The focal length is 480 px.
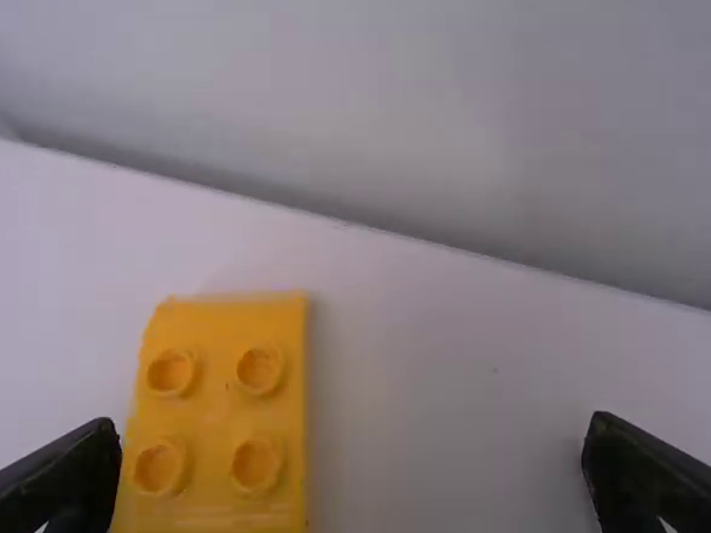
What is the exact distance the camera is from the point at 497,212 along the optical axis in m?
0.144

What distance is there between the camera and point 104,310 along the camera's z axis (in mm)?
118

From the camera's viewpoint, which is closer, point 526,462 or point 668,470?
point 668,470

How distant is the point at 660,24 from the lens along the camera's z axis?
0.295 ft

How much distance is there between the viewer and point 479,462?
101mm

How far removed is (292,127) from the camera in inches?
5.50

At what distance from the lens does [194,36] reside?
0.401ft

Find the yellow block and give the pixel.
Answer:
(218, 422)

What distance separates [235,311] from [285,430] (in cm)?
2.7

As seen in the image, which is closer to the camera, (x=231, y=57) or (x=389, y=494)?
(x=389, y=494)

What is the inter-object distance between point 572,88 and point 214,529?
0.372 feet

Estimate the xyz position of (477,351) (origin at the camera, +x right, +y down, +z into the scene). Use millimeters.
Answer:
(29, 20, 113)

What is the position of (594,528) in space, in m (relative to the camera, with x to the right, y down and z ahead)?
(0.048, 0.053, 0.095)

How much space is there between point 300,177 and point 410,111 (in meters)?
0.048

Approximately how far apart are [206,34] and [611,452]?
0.429 ft

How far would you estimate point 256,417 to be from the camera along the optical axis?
0.086 meters

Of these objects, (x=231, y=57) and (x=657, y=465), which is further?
(x=231, y=57)

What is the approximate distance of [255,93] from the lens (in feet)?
0.436
